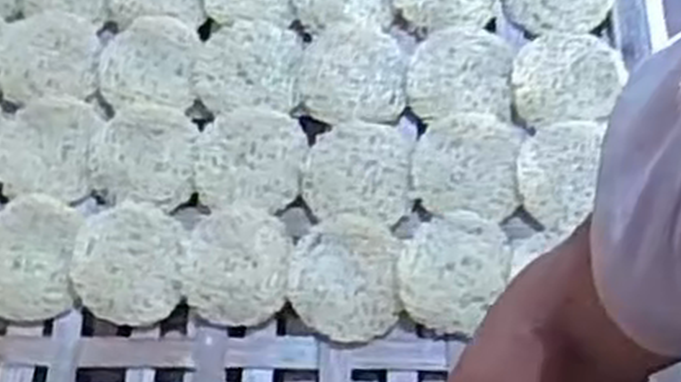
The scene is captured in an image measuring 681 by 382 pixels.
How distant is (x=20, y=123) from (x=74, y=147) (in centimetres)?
4.2

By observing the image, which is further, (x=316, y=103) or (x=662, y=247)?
(x=316, y=103)

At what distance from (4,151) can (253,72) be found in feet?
0.582

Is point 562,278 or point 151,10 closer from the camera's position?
point 562,278

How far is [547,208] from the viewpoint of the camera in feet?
2.259

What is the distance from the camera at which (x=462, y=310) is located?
67.1cm

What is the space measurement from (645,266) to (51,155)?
17.76 inches

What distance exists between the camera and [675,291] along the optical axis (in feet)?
1.247

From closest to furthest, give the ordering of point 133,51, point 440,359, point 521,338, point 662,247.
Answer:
point 662,247, point 521,338, point 440,359, point 133,51

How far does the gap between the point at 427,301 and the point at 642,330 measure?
268 millimetres

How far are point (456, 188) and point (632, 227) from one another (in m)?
0.303

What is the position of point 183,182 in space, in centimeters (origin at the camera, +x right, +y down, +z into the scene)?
(-10.5, -0.6, 70.9)

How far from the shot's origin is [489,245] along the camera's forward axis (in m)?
0.681

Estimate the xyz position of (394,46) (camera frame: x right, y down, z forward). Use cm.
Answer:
(3.7, -10.1, 73.6)

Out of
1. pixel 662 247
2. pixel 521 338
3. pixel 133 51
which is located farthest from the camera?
pixel 133 51

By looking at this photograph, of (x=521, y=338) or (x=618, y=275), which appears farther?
(x=521, y=338)

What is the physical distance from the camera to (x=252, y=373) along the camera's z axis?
0.674 meters

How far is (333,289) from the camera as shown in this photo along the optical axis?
0.679 meters

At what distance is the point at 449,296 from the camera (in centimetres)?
67.2

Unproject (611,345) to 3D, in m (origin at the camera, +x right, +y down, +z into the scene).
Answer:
(0.111, 0.063, 0.441)

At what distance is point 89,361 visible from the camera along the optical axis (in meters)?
0.678

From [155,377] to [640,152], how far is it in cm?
38.2

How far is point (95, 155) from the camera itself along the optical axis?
28.12 inches
